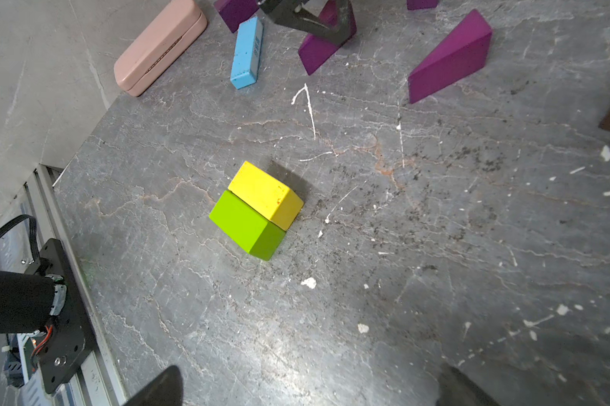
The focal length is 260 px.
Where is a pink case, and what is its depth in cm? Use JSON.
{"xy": [179, 24], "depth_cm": 36.7}
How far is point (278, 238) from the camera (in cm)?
22.3
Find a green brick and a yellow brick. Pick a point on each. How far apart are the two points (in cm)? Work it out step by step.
Green brick: at (253, 232), depth ~ 20.6 cm
Yellow brick: at (261, 190), depth ~ 21.5 cm
Offset in the image plane ~ 3.3 cm
Depth offset = 21.5 - 20.6 = 0.9 cm
Total distance = sqrt(offset in the image plane**2 + depth offset**2) = sqrt(3.3**2 + 0.9**2) = 3.4 cm
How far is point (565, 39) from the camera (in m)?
0.185
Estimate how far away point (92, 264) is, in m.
0.329
